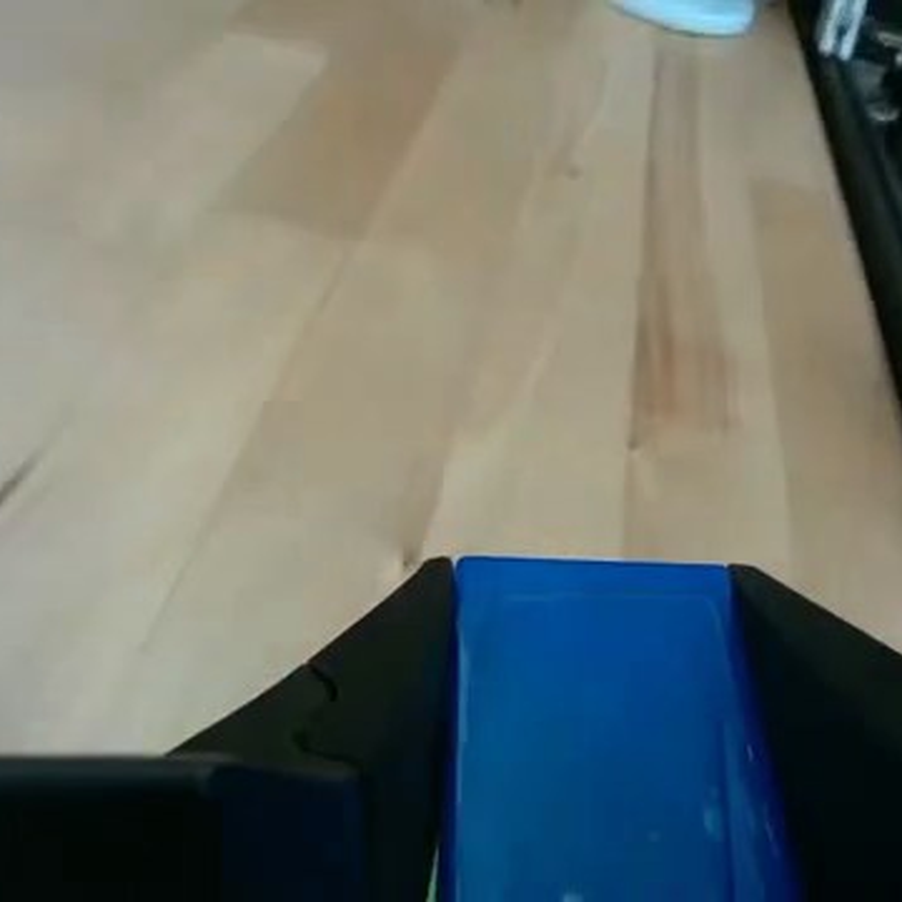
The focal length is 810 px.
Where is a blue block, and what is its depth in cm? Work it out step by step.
Position in the image: (612, 798)
Edge pixels: (454, 730), (757, 730)
Size in pixels = 757 - 454 = 303 px
Real size: about 3.2 cm
Depth = focal length * real size / size in pixels = 810 * 3.2 / 303 = 8.6 cm
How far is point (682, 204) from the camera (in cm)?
33.4
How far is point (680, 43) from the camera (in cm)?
45.6
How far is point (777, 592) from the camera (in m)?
0.10
